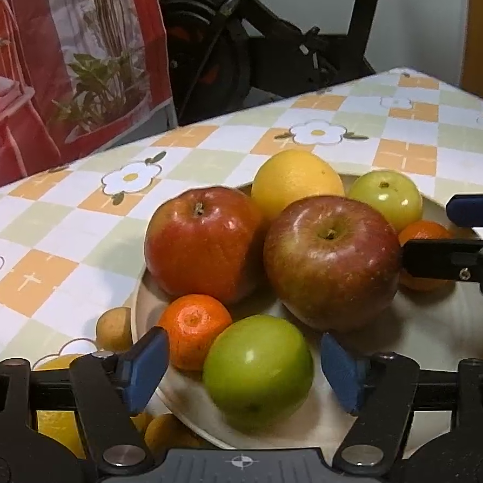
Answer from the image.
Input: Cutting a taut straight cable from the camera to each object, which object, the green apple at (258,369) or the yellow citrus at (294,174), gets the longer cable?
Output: the yellow citrus
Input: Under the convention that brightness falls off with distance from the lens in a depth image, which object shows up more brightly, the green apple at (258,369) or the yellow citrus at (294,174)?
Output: the green apple
